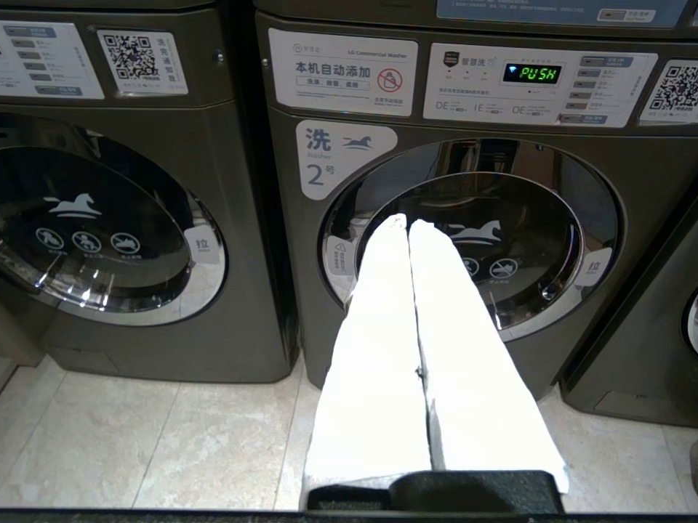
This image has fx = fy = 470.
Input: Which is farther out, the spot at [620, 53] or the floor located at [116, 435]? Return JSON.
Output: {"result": "floor located at [116, 435]"}
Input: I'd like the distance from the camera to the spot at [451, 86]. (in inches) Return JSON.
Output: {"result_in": 24.4}
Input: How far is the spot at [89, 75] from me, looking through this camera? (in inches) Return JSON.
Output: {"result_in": 26.0}
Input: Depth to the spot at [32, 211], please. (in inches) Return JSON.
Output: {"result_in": 35.3}
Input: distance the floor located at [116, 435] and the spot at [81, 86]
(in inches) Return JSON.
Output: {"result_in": 36.8}
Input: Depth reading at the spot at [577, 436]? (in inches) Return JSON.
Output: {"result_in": 48.4}
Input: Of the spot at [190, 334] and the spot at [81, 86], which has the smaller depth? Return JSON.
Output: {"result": "spot at [81, 86]"}
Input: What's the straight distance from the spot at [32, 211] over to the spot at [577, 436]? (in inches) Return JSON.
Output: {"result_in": 53.0}
